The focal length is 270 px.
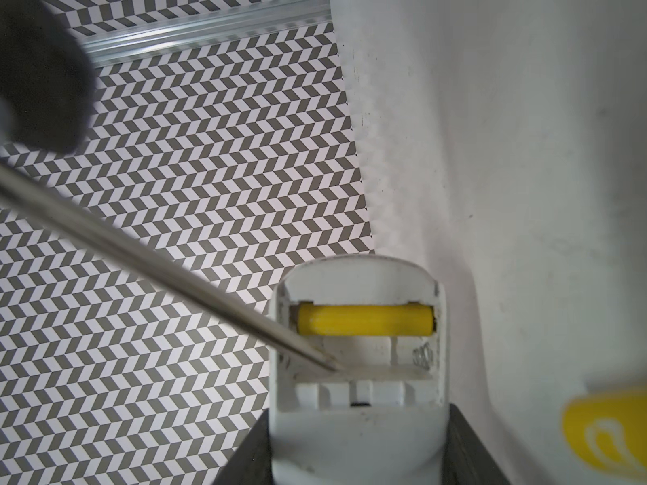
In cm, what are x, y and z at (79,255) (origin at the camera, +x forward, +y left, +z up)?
(54.8, 44.0, -2.6)

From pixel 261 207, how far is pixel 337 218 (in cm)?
14.2

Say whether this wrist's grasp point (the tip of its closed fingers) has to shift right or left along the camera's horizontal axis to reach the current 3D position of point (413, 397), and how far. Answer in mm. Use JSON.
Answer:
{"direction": "right", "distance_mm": 18}

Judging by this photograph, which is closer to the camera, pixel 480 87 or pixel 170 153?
pixel 480 87

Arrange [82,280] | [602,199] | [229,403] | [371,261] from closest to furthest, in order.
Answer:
[602,199] < [371,261] < [229,403] < [82,280]

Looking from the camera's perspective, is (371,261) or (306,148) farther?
(306,148)

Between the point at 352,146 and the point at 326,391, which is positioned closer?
the point at 326,391

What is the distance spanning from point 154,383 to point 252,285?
234mm

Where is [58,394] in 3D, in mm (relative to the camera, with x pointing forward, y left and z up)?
(518, 465, -254)

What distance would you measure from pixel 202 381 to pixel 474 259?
53.4 centimetres

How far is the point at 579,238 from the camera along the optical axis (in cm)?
4.1

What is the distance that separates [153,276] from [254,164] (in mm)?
513

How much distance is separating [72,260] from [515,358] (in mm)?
697

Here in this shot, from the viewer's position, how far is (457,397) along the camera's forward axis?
119 mm

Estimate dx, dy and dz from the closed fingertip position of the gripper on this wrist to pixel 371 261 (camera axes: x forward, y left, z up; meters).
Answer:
(-0.002, -0.007, 0.052)

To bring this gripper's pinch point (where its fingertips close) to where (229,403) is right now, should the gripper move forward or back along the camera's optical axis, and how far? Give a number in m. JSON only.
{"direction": "forward", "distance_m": 0.388}

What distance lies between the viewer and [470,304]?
87 millimetres

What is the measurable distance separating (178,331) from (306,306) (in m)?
0.51

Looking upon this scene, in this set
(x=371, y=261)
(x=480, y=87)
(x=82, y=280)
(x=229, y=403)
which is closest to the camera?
(x=480, y=87)

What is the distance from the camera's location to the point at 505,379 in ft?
0.23

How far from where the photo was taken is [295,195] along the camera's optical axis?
0.52m

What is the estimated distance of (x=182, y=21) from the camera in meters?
0.59

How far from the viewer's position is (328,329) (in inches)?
3.35

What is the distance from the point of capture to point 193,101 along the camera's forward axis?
57.8 cm

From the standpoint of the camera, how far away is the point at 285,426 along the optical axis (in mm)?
78

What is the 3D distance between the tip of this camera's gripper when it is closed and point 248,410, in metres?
0.46

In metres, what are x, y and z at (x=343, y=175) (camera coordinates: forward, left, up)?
(0.507, -0.042, 0.112)
